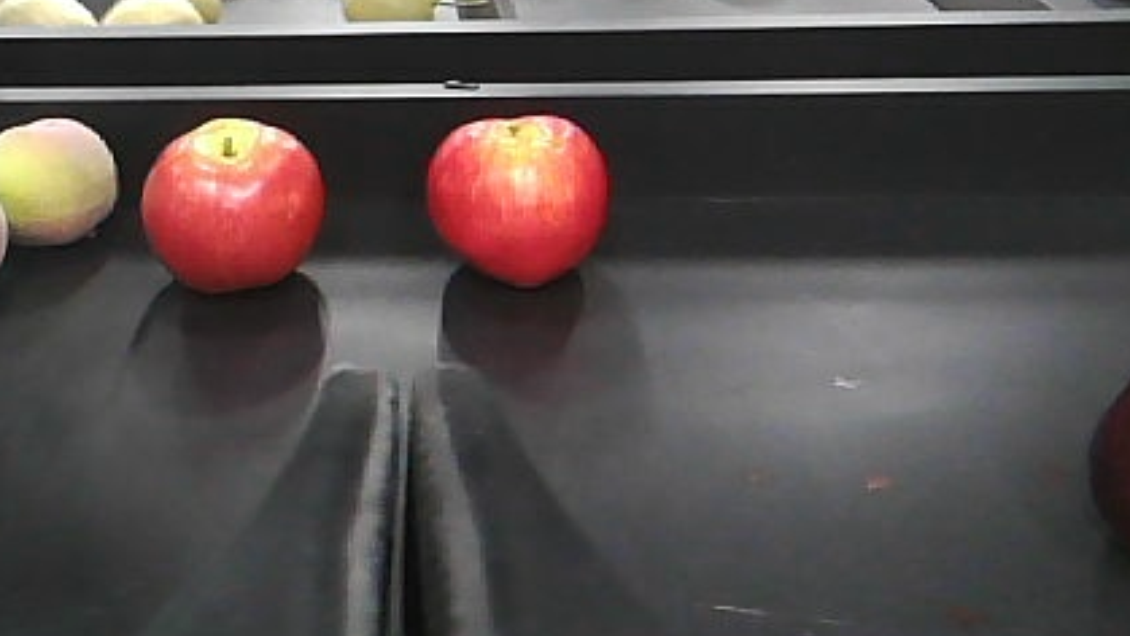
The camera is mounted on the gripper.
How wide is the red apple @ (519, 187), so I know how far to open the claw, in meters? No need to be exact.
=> approximately 0.10 meters
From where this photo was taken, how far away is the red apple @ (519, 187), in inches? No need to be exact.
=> approximately 27 inches
